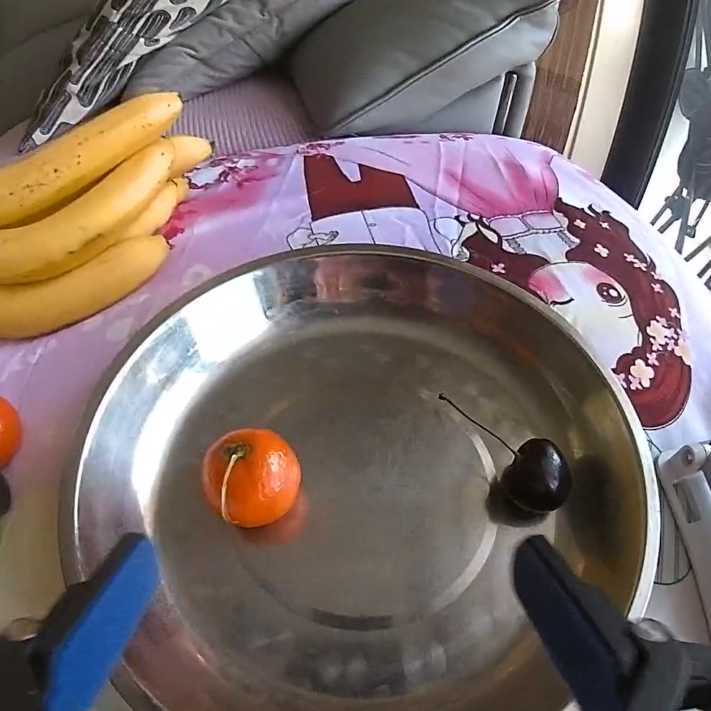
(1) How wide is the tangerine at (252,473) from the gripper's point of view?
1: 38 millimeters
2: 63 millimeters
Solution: 1
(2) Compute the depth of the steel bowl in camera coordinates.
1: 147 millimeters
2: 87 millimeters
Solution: 1
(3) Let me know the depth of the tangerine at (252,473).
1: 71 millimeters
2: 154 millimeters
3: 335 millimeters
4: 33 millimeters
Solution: 2
